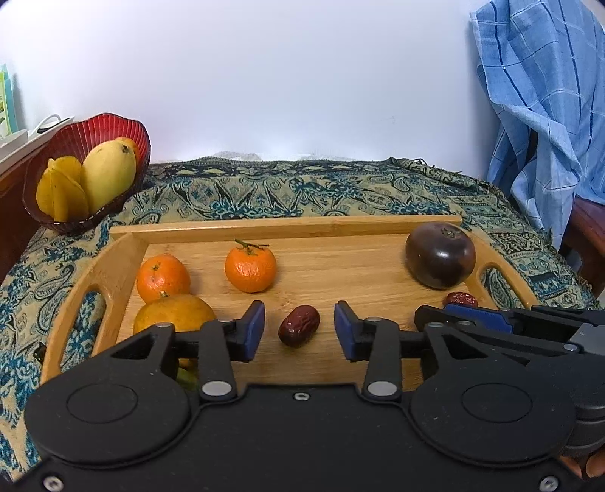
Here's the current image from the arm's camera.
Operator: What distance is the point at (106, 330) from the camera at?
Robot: 16.6 centimeters.
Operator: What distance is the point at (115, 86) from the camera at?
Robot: 42.4 centimeters.
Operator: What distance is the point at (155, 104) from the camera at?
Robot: 46.8 centimeters.
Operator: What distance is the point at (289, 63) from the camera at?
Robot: 46.2 centimeters.
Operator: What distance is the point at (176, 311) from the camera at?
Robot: 14.1 centimeters.
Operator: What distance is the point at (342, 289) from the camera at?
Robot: 22.8 centimeters.
